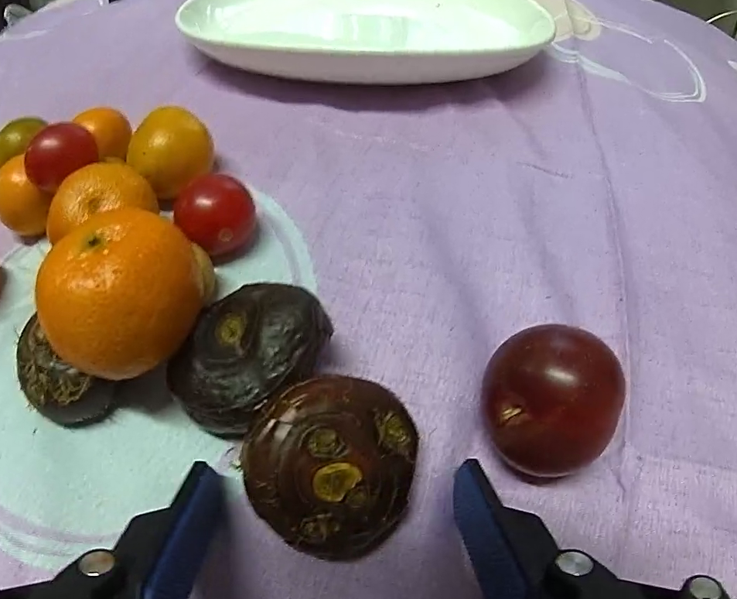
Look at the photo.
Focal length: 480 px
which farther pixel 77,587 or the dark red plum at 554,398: dark red plum at 554,398
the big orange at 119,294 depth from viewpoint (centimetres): 9.5
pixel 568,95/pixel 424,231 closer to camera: pixel 424,231
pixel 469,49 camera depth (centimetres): 20.6
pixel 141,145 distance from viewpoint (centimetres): 16.8
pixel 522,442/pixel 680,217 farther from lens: pixel 680,217
